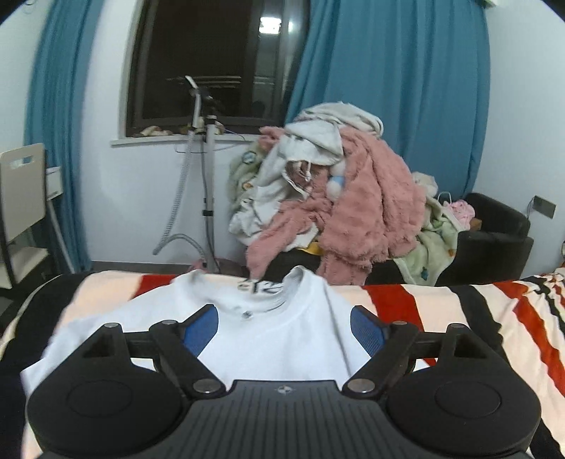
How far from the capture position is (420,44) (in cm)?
110.4

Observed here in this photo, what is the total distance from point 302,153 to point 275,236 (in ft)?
1.09

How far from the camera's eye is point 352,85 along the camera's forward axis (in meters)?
1.23

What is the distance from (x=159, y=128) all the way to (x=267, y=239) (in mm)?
1007

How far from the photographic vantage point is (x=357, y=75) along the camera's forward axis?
1.21 meters

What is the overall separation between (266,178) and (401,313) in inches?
30.40

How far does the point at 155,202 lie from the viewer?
1413mm

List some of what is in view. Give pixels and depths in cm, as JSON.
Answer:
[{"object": "garment steamer", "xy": [208, 184], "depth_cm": 111.7}]

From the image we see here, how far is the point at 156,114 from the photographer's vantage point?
4.317 feet

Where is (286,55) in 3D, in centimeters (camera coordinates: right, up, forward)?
(1.3, 113.5, 127.5)

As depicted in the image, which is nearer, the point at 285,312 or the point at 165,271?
the point at 285,312

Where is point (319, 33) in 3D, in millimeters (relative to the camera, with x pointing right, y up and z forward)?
(187, 1133, 1060)

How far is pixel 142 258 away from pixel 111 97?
105.6 centimetres

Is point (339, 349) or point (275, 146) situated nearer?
point (339, 349)

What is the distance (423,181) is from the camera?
1.34m

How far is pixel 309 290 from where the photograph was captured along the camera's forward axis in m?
0.40

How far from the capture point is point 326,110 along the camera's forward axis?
1.08 meters

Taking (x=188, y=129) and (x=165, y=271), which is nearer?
(x=188, y=129)
